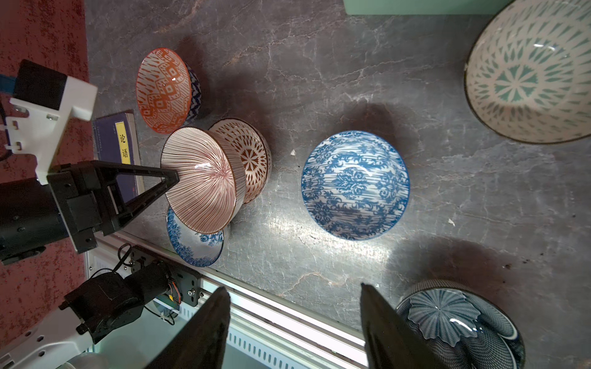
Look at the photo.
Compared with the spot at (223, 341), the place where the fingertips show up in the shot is higher.
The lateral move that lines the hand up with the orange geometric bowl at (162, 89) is 22.6 cm left.
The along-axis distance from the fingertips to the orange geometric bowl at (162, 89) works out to 32.3 cm.
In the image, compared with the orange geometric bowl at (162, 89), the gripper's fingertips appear lower.
